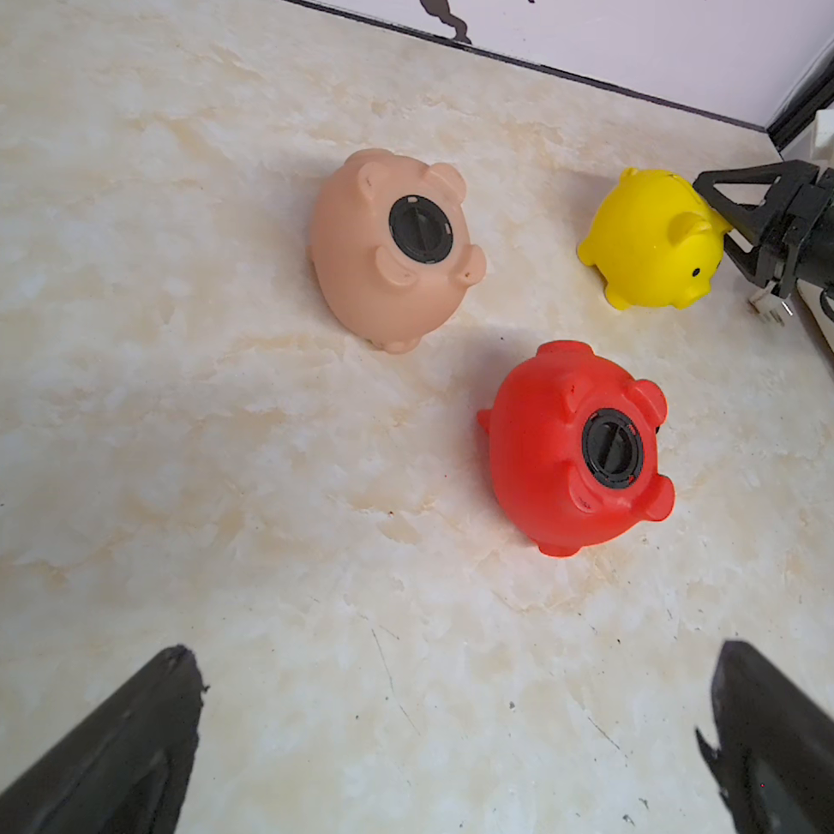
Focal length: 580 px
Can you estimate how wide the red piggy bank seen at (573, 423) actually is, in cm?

11.4 centimetres

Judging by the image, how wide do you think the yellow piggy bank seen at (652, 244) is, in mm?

106 millimetres

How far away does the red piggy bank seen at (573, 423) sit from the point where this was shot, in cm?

32.2 centimetres

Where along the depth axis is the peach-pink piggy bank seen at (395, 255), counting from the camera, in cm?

33.5 centimetres

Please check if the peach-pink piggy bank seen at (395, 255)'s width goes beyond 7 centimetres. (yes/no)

yes

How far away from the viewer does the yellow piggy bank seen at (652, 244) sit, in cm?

46.1 centimetres

